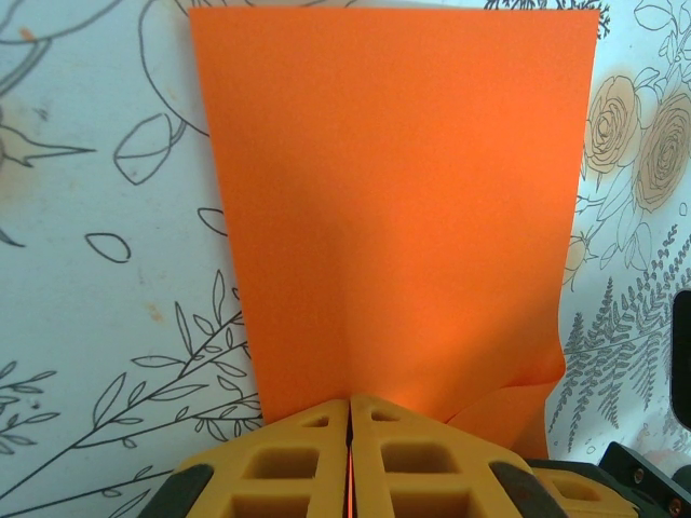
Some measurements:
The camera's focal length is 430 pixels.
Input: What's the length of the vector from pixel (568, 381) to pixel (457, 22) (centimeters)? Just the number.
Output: 13.1
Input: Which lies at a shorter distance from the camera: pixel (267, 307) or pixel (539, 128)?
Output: pixel (267, 307)
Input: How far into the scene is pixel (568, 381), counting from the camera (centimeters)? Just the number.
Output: 15.3
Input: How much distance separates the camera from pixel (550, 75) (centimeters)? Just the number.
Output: 9.6
